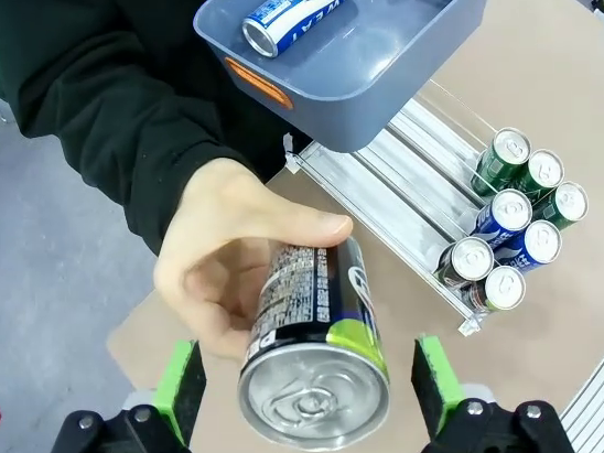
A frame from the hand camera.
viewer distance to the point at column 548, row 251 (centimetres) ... 40.4
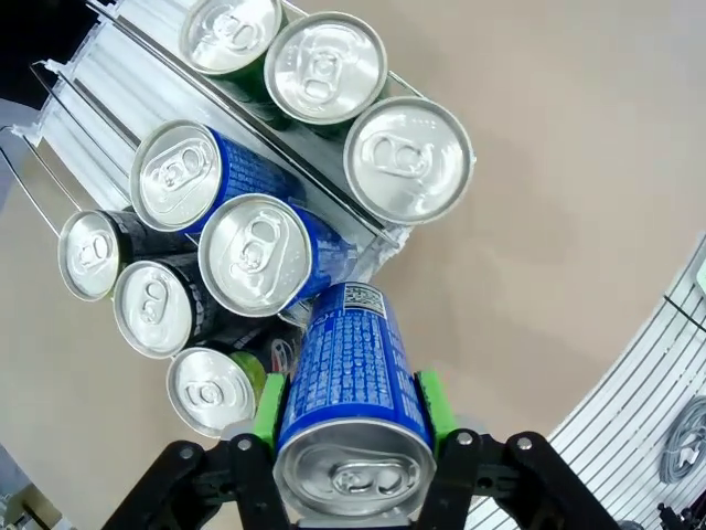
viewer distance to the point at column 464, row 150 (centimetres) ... 15.5
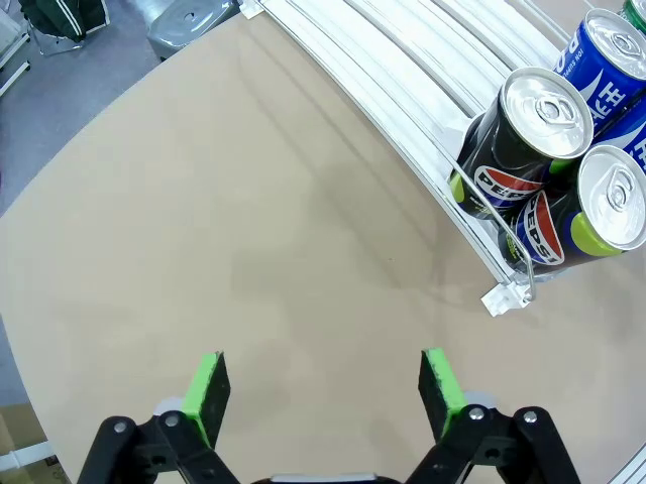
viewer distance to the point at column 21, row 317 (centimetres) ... 29.5
